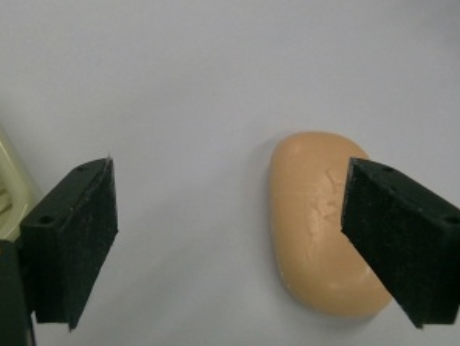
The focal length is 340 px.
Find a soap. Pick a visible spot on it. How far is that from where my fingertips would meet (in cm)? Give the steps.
Where the fingertips would meet: pixel (222, 182), depth ≈ 11.4 cm
Soap: pixel (329, 278), depth ≈ 13.8 cm
Forward = object depth - fingertip depth = 13.8 - 11.4 = 2.4 cm
Right of the fingertips ≈ 4.6 cm
Down from the fingertips ≈ 4.1 cm
Distance = √(forward² + right² + down²) = √(2.4² + 4.6² + 4.1²) = 6.6 cm
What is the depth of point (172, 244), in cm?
16.3
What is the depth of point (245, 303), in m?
0.151
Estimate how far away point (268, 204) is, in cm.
17.7
